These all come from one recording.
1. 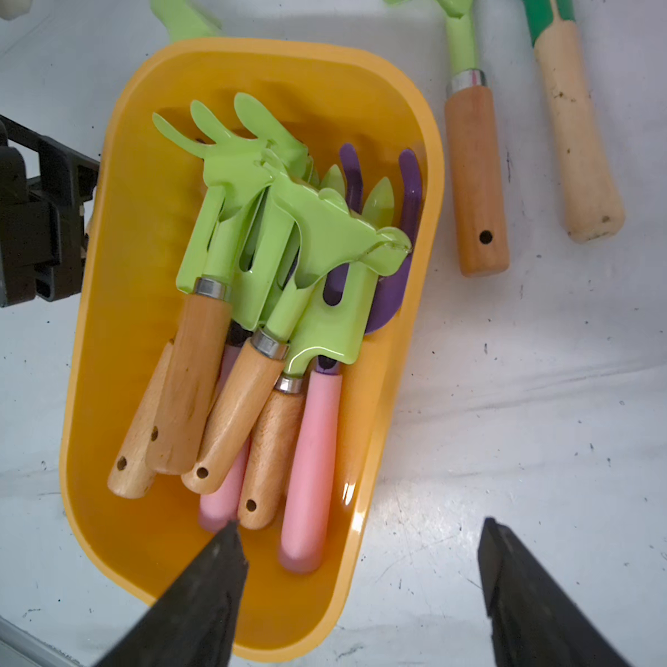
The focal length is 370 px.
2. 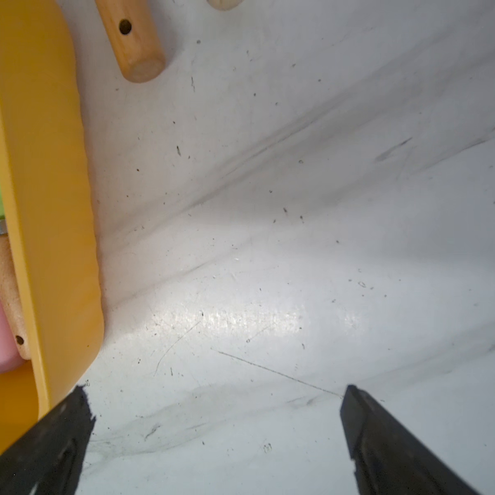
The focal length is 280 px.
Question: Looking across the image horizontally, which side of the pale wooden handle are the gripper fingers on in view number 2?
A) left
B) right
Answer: B

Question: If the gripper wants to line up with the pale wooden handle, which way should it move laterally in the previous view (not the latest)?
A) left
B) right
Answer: B

